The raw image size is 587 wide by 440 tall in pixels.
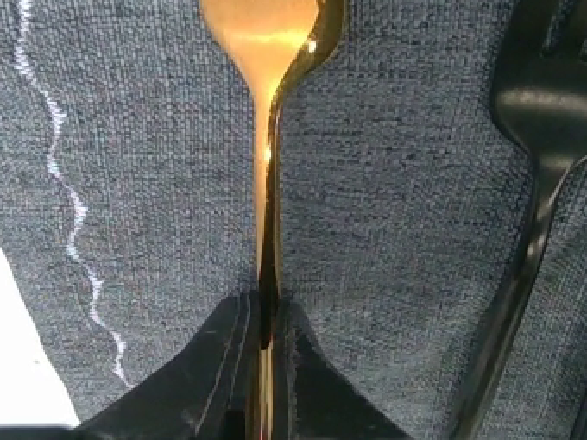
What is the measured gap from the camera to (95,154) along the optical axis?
0.13 m

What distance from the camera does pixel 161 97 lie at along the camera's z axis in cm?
12.4

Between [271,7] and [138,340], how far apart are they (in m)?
0.10

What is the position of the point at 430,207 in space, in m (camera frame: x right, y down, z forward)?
(0.026, -0.002, 0.130)

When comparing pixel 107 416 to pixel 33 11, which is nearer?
pixel 107 416

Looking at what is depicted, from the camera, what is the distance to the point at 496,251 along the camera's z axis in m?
0.13

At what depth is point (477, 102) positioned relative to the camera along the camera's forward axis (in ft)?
0.38

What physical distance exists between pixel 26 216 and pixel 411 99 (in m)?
0.09

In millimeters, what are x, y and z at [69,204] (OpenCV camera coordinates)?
(-48, -3, 144)

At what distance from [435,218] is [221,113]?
0.05m

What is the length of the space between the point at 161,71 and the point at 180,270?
4.9 centimetres

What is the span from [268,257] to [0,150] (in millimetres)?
59

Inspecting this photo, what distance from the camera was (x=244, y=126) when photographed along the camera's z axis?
0.410ft

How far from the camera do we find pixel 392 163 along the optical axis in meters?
0.12

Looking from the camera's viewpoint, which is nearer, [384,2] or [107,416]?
[107,416]

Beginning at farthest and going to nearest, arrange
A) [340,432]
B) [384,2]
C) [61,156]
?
[61,156]
[384,2]
[340,432]

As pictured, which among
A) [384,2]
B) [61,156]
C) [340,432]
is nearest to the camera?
[340,432]

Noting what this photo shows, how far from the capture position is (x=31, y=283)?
163 millimetres

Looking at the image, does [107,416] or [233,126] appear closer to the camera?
[107,416]

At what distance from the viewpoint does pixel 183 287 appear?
156 mm

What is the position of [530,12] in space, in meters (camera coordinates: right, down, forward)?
(0.036, -0.031, 0.103)

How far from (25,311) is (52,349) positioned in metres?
0.01

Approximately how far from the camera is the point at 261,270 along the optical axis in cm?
14.2
